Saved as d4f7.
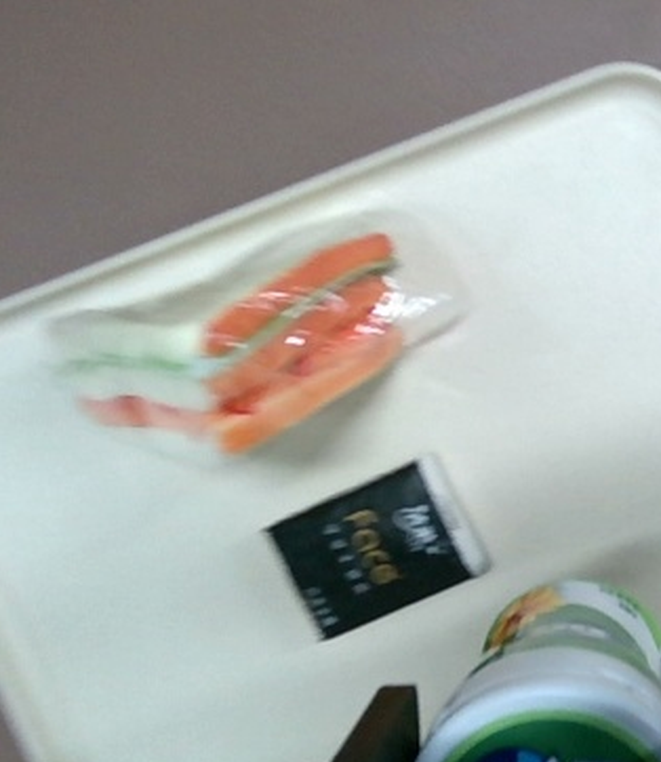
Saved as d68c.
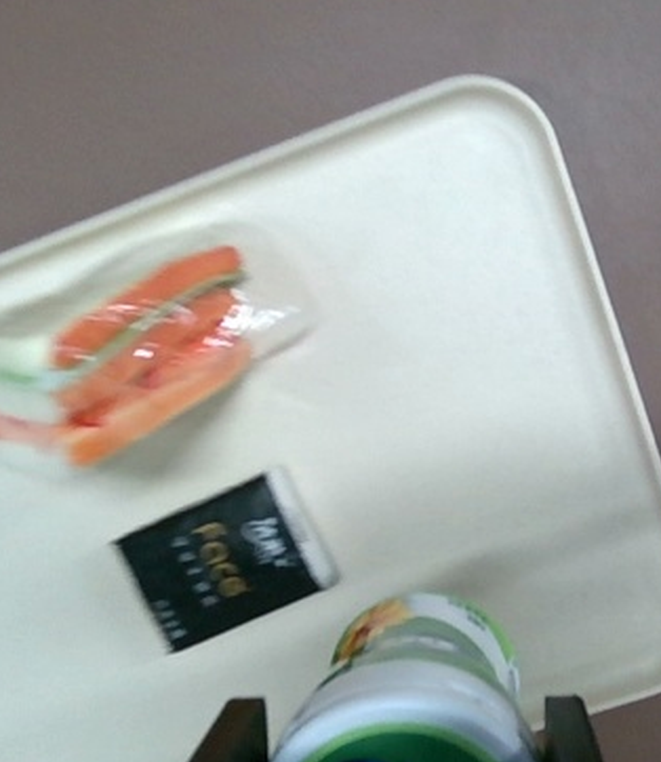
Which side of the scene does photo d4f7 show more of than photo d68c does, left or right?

Left

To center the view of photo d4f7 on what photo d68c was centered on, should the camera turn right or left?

Right

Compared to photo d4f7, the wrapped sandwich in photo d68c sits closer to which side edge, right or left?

Left

